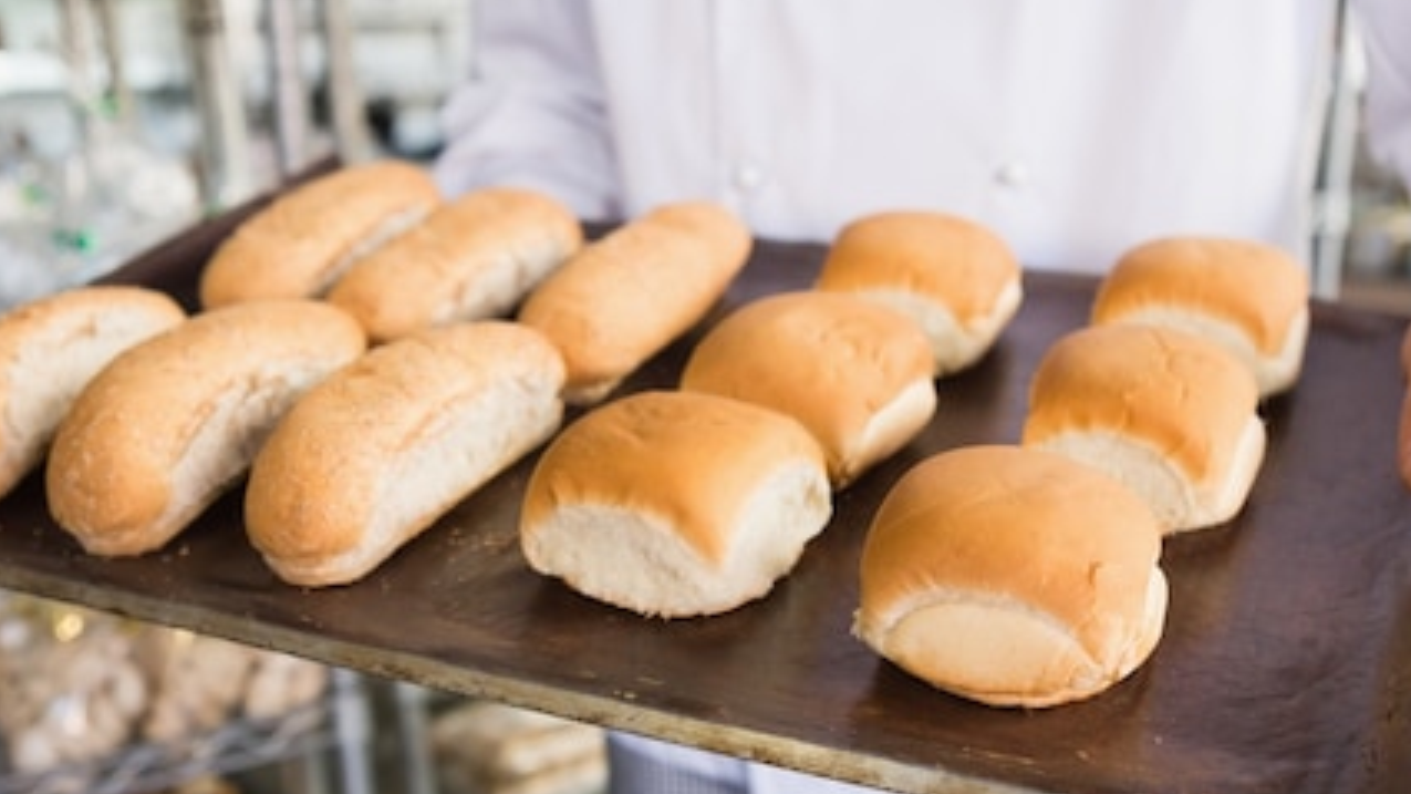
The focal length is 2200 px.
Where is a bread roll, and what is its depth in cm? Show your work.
Position in the image: (187, 420)
Endpoints: (58, 519), (333, 307)
Size in the image = sqrt((333 - 58)^2 + (519 - 307)^2) = 347 px
Actual size ≈ 12.8 cm
Distance from the camera = focal length * actual size / size in the image = 2200 * 12.8 / 347 = 81.2 cm
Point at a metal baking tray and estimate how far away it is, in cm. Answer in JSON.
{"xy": [788, 682], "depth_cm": 69.8}
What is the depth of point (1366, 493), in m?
0.777
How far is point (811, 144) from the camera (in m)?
0.956
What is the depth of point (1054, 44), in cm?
88.9
